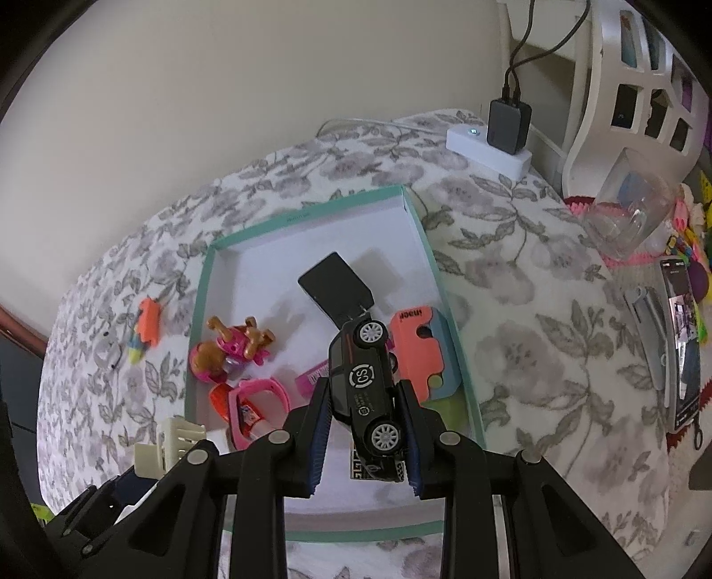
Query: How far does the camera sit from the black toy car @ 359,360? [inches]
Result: Roughly 4.3in.
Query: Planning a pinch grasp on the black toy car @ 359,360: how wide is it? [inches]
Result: Looks like 1.0in.
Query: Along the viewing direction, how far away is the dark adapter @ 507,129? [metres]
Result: Approximately 0.231m.
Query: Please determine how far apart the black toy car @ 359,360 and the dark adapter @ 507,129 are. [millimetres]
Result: 313mm
